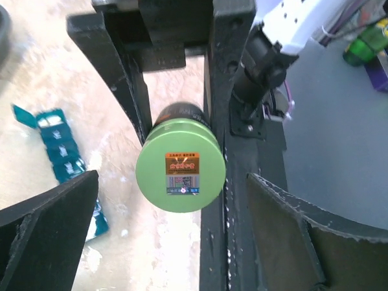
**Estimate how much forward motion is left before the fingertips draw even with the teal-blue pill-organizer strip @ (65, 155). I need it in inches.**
Estimated 5.3in.

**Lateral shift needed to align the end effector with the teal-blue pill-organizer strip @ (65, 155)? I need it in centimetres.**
My estimate is 15.8cm to the left.

